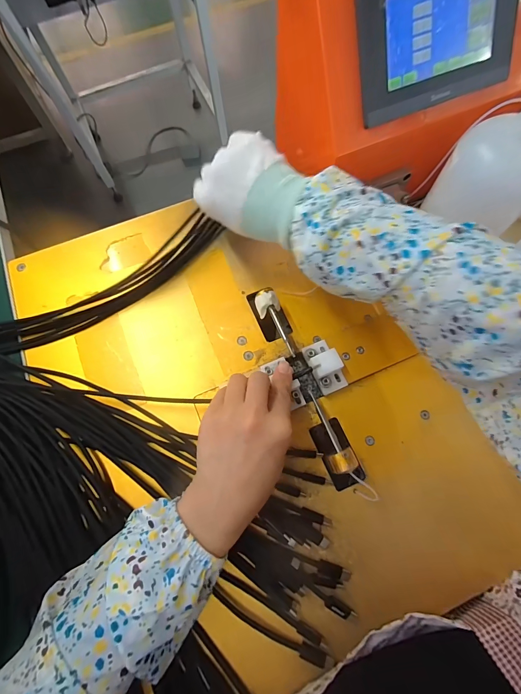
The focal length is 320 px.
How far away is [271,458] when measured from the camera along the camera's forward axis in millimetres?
229

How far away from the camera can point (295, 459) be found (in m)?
0.302

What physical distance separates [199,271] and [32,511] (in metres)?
0.273

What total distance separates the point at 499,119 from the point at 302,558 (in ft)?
1.259

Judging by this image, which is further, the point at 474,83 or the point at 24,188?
the point at 24,188

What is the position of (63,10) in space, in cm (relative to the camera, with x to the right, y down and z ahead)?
(-58.4, -100.0, 95.8)

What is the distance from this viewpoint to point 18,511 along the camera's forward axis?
0.889 feet

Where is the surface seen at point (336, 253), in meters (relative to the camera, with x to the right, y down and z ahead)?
(0.058, -0.071, 0.244)

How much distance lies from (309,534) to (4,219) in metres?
0.500

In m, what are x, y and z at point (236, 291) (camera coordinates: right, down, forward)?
(-0.027, -0.061, 0.356)

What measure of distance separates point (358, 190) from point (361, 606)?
12.99 inches

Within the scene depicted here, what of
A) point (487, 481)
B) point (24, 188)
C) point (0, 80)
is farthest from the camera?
point (24, 188)

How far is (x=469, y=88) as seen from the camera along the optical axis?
271 millimetres

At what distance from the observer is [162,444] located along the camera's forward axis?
29.7 cm

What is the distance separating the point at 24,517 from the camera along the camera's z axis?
270 millimetres

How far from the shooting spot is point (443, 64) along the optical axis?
255mm

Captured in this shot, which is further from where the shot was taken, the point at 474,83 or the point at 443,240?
the point at 474,83

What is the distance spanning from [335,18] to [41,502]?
43.5cm

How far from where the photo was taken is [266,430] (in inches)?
8.95

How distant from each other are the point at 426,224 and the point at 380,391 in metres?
0.162

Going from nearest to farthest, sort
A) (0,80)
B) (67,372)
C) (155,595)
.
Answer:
(155,595) < (67,372) < (0,80)

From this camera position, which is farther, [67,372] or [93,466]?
[67,372]

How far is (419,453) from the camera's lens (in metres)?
0.301
